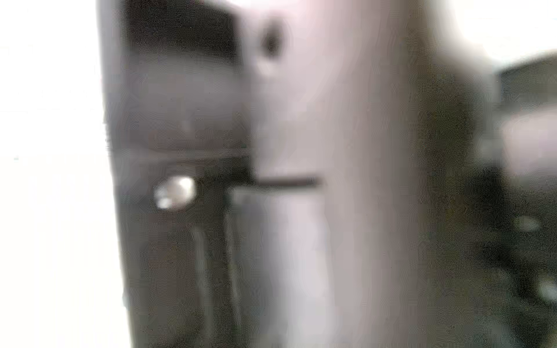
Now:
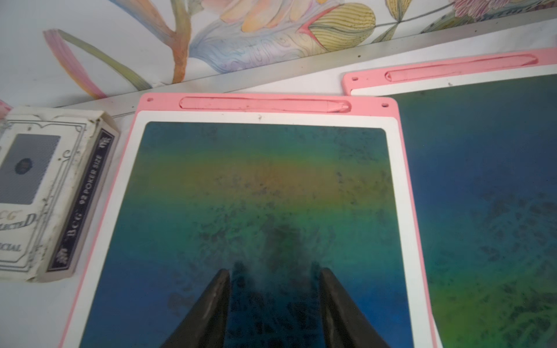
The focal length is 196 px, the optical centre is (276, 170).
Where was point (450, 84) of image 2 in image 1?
out of view
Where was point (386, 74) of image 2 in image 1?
out of view
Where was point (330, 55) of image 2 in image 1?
out of view
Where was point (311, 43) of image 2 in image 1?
out of view
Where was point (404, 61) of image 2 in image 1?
out of view
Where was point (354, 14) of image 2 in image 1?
out of view
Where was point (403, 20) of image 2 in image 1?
out of view
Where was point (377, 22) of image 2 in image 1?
out of view
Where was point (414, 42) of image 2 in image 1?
out of view
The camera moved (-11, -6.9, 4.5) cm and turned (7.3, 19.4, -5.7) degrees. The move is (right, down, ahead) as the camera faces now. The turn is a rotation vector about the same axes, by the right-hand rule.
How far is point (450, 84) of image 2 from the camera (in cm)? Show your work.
Match in image 1: out of view, so can't triangulate
Depth ~ 14.8 cm
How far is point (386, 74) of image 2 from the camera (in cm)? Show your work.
Match in image 1: out of view, so can't triangulate
Depth ~ 15.3 cm
